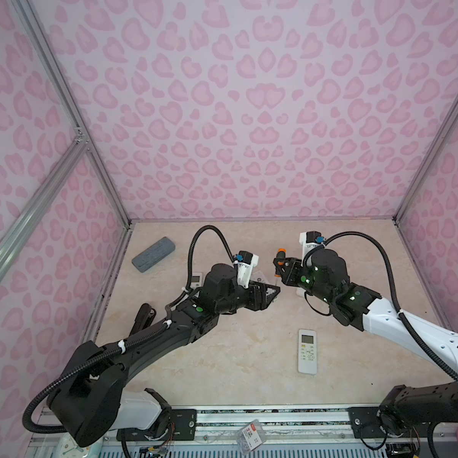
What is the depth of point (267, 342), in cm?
88.9
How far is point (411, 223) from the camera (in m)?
1.212
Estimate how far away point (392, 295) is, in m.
0.565
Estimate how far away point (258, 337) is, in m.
0.901
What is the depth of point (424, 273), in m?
1.103
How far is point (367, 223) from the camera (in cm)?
122.6
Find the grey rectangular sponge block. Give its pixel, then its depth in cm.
(148, 257), 106.9 cm
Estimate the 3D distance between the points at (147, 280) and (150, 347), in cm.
58.5
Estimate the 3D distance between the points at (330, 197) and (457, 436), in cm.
84.9
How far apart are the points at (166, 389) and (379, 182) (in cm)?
105.3
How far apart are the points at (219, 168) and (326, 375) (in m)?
0.787
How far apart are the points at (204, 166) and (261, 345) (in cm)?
66.6
